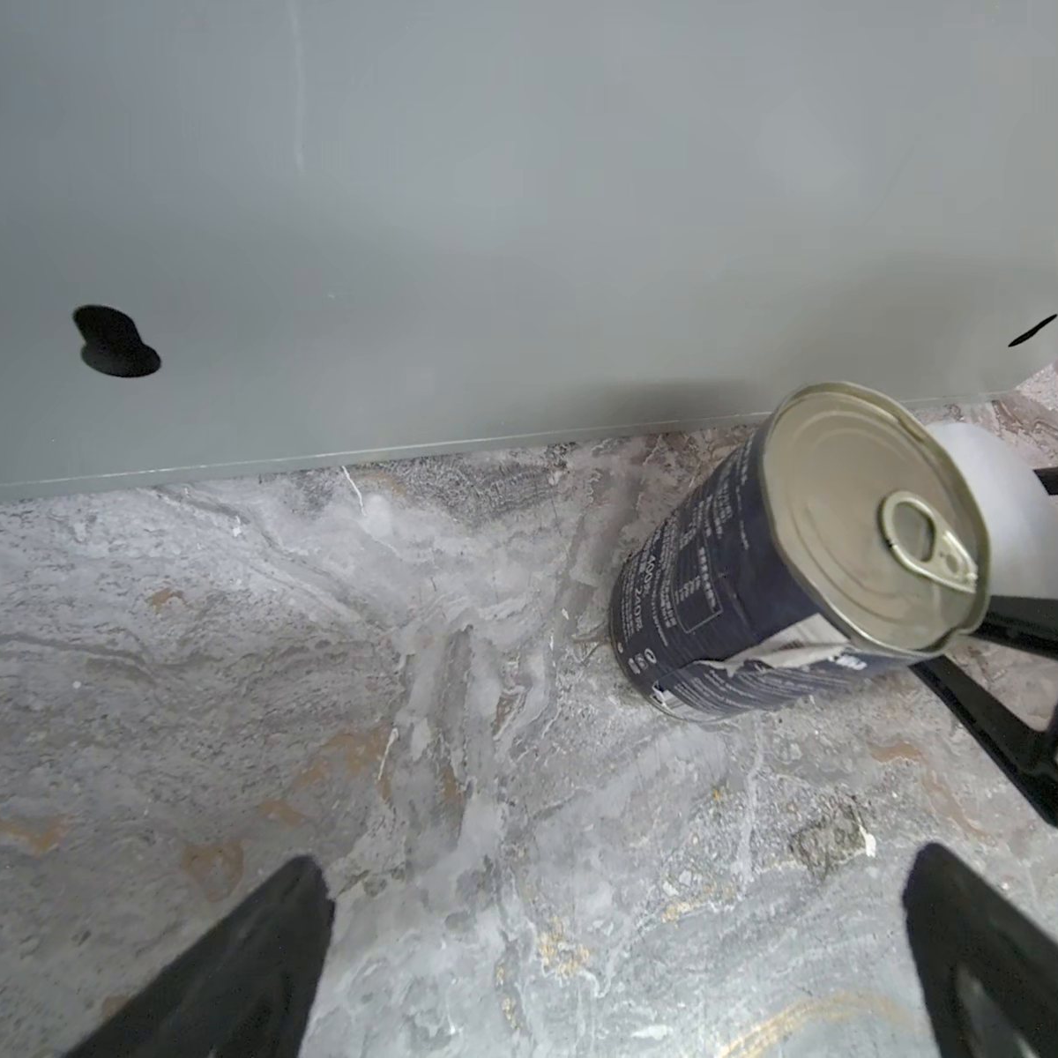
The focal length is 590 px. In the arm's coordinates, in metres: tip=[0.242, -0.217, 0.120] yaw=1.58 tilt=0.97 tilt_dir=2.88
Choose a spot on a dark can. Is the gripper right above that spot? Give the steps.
Dark can: pixel (811, 570)
Where the gripper would land: (481, 871)
Error right in the image ≈ 0.053 m
Error up in the image ≈ 0.061 m
Image right, in the arm's axes = (cos(yaw), sin(yaw)) = (cos(1.58), sin(1.58)) = (-0.009, 1.000)
Image up, in the arm's axes = (-sin(yaw), cos(yaw)) = (-1.000, -0.009)
Move = error right · image right + error up · image up = 0.053 · (-0.009, 1.000) + 0.061 · (-1.000, -0.009) = (-0.061, 0.052) m
New position = tip + move = (0.242, -0.217) + (-0.061, 0.052) = (0.181, -0.165) m
Length of the move = √((-0.061)² + 0.052²) = 0.080 m
Lined up (within 0.02 m)? 0.080 ≥ 0.02, so no
